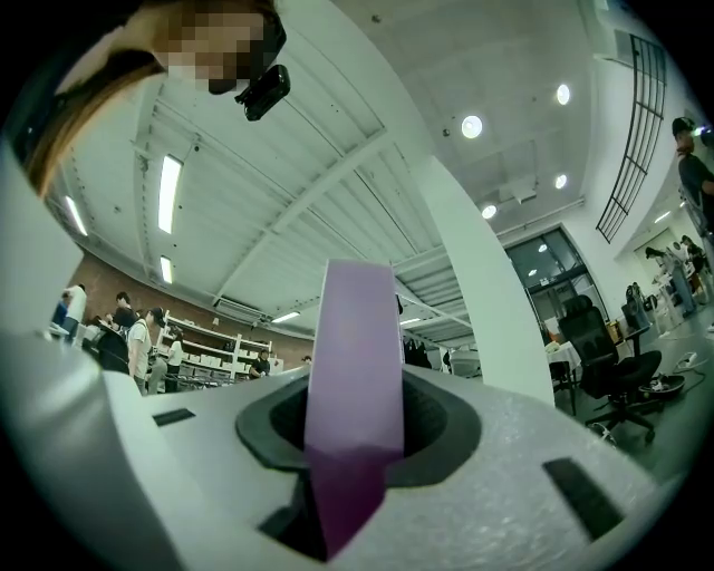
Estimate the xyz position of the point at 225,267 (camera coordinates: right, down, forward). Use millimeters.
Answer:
(-2652, -265, 2836)

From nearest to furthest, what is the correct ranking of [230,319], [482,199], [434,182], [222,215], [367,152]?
[434,182], [367,152], [222,215], [230,319], [482,199]

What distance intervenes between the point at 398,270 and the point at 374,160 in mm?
1135

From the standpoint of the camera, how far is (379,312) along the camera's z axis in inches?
3.61

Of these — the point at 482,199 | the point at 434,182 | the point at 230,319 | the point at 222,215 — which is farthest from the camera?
the point at 482,199

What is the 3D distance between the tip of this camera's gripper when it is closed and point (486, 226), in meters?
0.929

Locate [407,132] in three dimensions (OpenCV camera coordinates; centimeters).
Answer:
(38.5, -116.8, 103.8)

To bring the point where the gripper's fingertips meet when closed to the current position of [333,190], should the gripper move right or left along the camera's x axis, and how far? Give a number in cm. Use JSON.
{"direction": "left", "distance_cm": 28.1}

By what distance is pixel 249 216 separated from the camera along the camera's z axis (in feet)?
6.312

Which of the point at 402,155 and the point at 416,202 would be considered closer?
the point at 402,155

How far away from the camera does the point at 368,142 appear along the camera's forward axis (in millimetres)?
1195

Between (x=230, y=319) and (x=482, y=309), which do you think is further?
(x=230, y=319)

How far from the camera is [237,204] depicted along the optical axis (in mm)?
1737

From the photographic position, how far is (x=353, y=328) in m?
0.085

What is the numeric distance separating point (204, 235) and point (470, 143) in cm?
635.0

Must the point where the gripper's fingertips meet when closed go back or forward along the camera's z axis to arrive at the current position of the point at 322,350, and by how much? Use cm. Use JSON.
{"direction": "back", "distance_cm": 2.9}

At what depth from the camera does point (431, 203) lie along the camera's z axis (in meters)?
0.990

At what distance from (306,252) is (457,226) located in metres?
2.281

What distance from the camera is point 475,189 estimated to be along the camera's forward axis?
4.399 metres

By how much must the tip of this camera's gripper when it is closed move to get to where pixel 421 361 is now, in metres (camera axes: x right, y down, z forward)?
(0.507, 0.602, 1.119)

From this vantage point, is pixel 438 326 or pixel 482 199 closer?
pixel 438 326

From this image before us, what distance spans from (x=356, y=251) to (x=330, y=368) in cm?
257.2

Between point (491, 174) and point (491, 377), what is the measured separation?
243.29 inches

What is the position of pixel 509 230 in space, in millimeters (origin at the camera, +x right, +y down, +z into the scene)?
(5344, -1782, 4653)

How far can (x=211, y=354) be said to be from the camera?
3403mm

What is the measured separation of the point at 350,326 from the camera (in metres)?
0.086

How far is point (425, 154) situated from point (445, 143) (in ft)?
12.387
